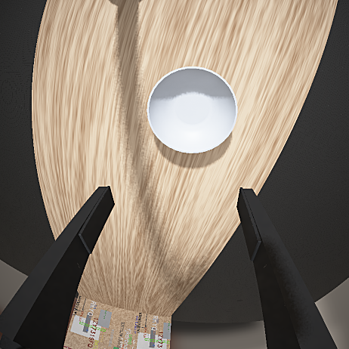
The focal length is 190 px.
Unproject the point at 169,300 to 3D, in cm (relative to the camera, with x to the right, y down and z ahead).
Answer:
(-3.7, 61.0, 78.2)

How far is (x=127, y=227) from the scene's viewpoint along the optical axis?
51.0 cm

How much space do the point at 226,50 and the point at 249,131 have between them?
0.161 m

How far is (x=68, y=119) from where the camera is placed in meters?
0.357

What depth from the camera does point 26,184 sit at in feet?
5.299

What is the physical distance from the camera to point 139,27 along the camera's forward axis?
258 millimetres

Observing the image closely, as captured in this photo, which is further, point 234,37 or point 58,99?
point 58,99

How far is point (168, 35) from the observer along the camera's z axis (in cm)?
26.5

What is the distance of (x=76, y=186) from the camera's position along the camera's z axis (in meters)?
0.450

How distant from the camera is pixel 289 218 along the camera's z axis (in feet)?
5.173

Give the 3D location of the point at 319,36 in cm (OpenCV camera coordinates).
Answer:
(27.1, -27.2, 21.8)

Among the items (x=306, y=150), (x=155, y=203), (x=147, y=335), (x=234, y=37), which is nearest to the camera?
(x=234, y=37)

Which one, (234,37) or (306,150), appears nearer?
(234,37)

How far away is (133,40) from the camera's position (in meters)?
0.272

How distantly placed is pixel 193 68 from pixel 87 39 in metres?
0.214

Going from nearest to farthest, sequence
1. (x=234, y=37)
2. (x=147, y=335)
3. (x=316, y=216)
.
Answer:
(x=234, y=37) → (x=147, y=335) → (x=316, y=216)

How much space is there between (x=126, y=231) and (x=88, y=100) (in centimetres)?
36.2

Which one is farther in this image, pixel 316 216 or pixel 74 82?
pixel 316 216

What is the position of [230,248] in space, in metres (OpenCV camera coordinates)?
(0.576, 0.781, 1.835)

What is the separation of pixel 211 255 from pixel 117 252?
0.311 meters

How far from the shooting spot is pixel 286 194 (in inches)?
56.33

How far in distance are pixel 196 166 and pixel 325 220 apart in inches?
81.01

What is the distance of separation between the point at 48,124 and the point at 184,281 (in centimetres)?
69.0
